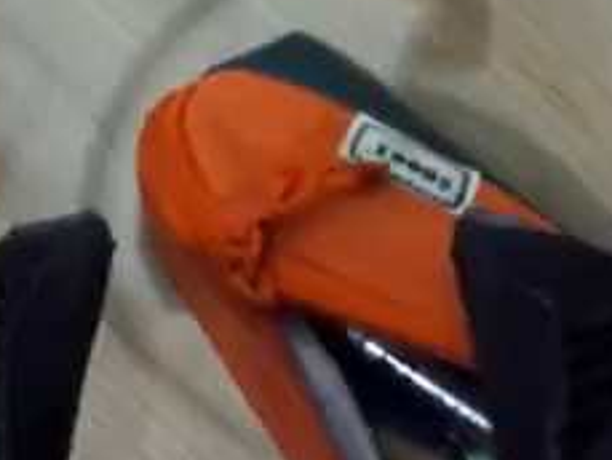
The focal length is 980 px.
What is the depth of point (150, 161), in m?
0.244
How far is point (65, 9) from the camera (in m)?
0.308
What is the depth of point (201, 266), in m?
0.228
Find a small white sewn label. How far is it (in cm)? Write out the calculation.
Location: (426, 172)
Edge pixels: (348, 133), (475, 196)
Size in pixels = √((475 - 348)² + (196 - 133)²) = 142 px
Real size ≈ 3.7 cm
Depth = focal length · real size / size in pixels = 980 · 3.7 / 142 = 25.5 cm
